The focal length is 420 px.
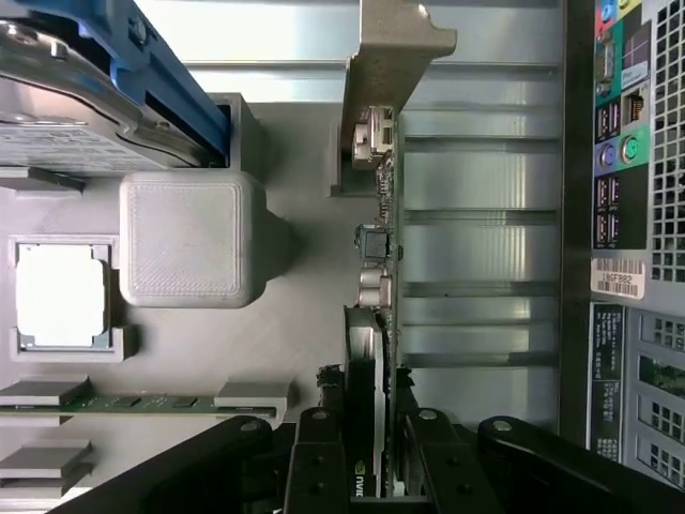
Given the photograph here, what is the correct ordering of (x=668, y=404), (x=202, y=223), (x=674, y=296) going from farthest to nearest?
(x=668, y=404)
(x=674, y=296)
(x=202, y=223)

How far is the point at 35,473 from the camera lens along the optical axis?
20.1 centimetres

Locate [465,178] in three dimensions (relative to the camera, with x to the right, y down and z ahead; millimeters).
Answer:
(67, -45, 228)

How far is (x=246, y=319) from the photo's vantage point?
0.740ft

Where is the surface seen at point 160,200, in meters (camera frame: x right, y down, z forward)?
(-0.037, -0.012, 0.085)

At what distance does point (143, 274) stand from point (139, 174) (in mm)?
21

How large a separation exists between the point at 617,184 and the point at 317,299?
15.6cm

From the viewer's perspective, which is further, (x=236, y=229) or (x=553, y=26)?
(x=553, y=26)

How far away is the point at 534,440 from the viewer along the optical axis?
0.095 metres

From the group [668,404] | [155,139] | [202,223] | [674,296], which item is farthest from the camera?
[668,404]

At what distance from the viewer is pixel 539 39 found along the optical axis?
0.735 ft

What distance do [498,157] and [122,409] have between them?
0.231 meters

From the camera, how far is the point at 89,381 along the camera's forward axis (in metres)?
0.223

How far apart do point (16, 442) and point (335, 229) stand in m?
0.207

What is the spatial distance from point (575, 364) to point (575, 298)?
35 millimetres

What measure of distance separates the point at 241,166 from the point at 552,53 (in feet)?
0.580

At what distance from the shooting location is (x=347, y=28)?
22.5cm

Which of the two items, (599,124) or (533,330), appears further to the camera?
(533,330)

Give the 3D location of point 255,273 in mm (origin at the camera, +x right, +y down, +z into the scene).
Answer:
(-18, 2, 89)

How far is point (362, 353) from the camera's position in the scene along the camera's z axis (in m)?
0.128

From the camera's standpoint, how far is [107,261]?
0.690 ft

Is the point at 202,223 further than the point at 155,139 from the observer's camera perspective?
No

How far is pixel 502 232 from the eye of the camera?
22.9 cm
